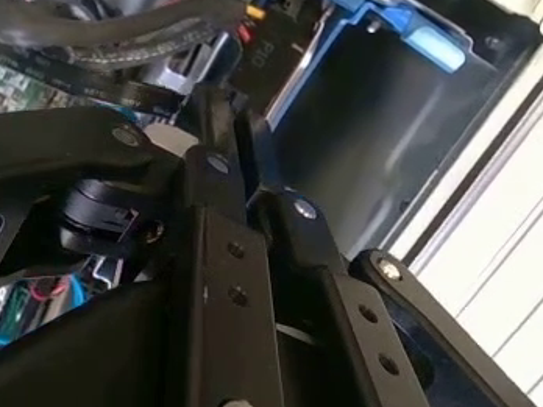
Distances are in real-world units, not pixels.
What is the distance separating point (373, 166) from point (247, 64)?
2.80 inches

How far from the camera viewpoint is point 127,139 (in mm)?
111

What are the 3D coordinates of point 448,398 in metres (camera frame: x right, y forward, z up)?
(0.029, 0.107, -0.032)

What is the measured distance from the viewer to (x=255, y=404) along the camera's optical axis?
0.235 ft

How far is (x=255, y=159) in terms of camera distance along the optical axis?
0.140 meters

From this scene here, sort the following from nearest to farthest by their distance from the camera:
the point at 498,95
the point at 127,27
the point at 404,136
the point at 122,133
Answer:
the point at 122,133 → the point at 127,27 → the point at 498,95 → the point at 404,136

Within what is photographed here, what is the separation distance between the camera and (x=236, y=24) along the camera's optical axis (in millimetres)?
155

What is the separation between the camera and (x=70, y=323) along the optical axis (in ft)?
0.253

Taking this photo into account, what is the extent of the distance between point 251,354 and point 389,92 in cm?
17.3

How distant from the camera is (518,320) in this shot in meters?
0.397

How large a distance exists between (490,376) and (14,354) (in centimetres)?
7.5

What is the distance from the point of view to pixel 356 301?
0.100 meters

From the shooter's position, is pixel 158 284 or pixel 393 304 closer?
pixel 158 284

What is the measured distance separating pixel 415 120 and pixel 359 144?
3.1cm

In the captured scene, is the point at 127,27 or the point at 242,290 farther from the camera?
the point at 127,27

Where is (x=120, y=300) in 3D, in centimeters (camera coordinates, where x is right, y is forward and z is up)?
(-2.1, 8.5, -1.3)

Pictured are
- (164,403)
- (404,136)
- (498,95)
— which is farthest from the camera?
(404,136)

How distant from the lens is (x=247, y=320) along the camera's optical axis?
0.083 m

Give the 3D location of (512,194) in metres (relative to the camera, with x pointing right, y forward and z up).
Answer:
(0.133, 0.361, 0.006)

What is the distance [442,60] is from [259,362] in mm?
114

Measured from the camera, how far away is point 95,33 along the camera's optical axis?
5.37 inches

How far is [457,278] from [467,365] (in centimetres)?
28.4

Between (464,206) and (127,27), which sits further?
(464,206)
